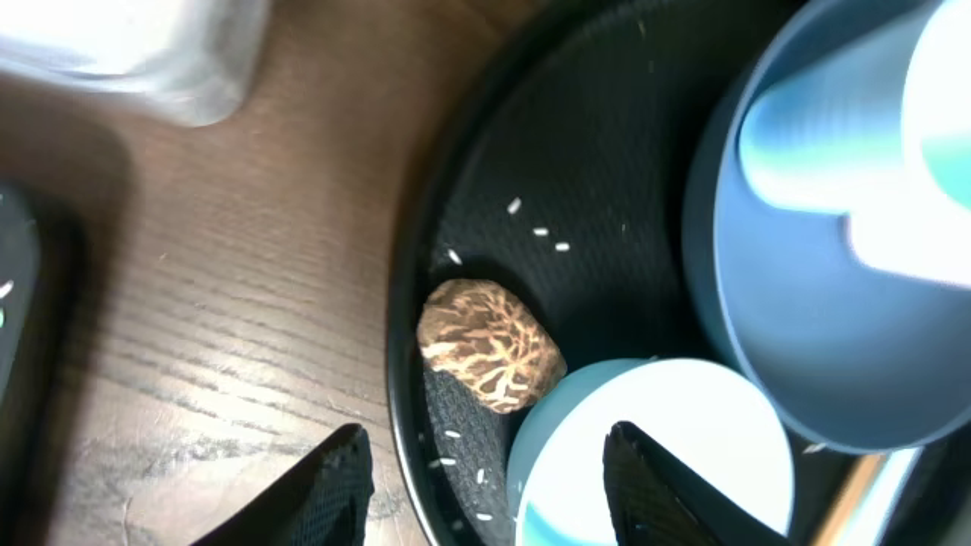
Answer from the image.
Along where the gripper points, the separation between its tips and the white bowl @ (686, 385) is 8 cm.
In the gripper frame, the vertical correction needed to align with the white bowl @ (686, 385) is 5 cm down.
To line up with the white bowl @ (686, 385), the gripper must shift right.
